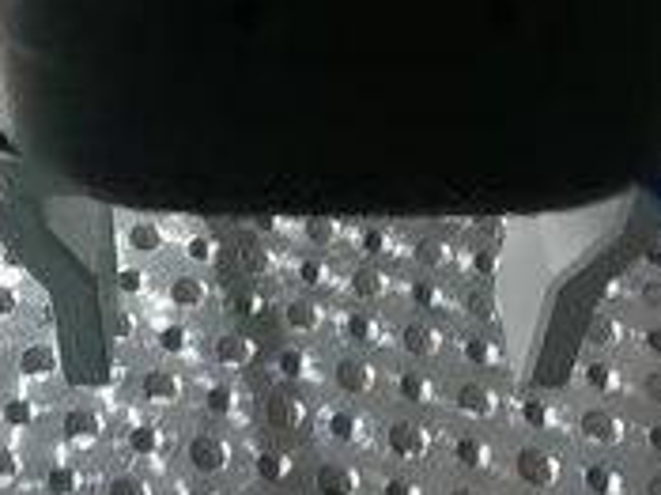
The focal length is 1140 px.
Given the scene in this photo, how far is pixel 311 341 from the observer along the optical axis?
0.887 ft

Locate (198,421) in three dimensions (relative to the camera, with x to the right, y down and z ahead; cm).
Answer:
(-2.9, 3.9, 25.2)

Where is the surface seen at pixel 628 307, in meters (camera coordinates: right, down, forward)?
(0.073, 0.015, 0.290)

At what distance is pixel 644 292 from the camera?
11.59 inches

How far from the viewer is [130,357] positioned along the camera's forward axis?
0.856 feet

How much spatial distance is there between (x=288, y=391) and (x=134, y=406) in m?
0.035

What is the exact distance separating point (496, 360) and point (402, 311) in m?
0.025

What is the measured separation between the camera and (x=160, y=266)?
0.279 meters

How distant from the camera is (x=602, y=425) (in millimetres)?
267

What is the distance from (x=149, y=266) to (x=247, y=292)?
0.025 metres

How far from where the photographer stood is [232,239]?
0.943 ft

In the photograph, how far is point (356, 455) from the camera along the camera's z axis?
0.826 feet

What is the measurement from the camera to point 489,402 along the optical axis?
26.6 centimetres

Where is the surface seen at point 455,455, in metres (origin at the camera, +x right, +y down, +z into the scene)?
(0.028, 0.046, 0.255)

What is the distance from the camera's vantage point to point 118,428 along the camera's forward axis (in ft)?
0.813
